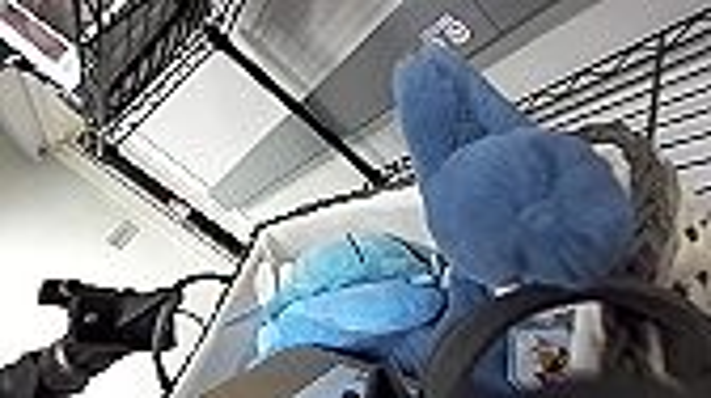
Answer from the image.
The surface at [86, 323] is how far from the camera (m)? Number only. 0.385
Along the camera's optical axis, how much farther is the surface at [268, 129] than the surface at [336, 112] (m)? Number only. 0.201
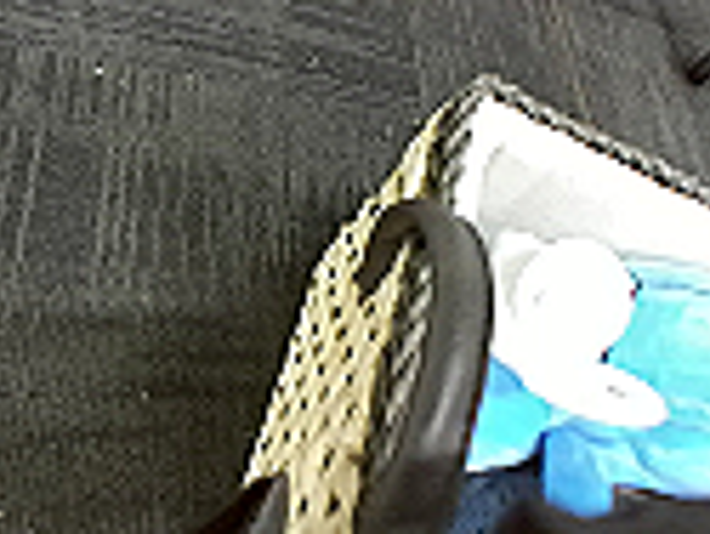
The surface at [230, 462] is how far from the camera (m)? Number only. 0.275
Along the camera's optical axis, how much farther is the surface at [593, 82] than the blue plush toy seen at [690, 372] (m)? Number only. 0.370
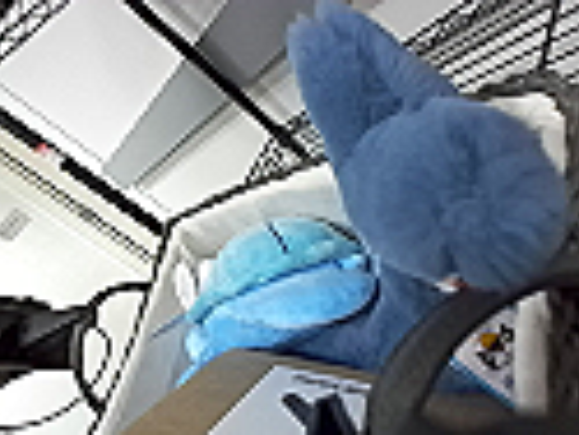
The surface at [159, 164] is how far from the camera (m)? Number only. 1.193
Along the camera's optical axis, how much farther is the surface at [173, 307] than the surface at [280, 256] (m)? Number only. 0.104
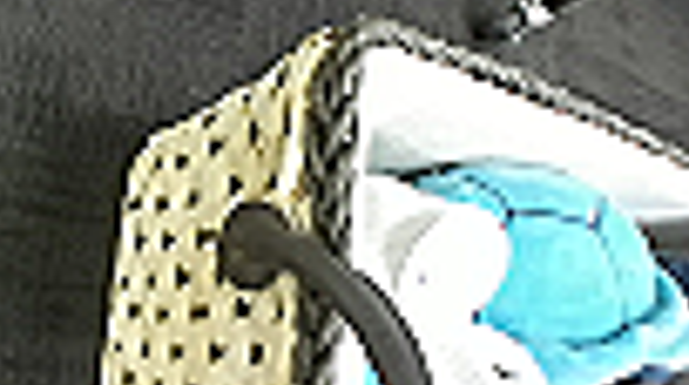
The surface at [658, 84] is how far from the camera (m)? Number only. 1.351
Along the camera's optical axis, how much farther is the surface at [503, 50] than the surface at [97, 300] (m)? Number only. 0.495
